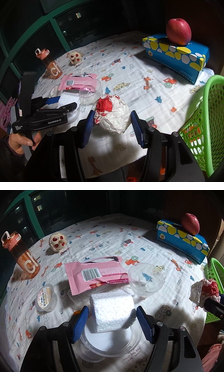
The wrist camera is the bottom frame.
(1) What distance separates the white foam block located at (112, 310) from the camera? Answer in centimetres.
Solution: 10.9 centimetres
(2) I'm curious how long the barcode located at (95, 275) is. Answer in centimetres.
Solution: 3.0 centimetres
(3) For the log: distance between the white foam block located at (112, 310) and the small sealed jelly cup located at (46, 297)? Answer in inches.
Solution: 6.5 inches
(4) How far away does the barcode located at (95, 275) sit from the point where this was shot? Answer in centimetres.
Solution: 14.1 centimetres
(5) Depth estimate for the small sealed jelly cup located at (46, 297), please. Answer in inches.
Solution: 6.4 inches
